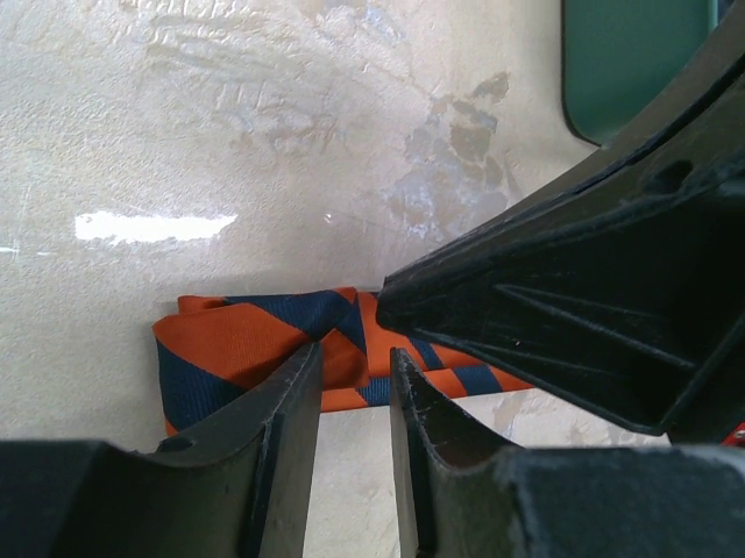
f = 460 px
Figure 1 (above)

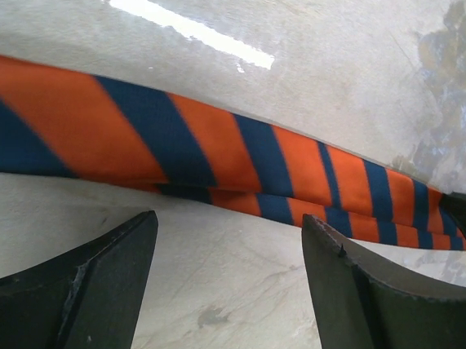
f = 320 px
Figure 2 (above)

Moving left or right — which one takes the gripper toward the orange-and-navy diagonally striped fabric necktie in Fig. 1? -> left
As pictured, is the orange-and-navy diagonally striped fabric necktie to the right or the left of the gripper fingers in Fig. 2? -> left
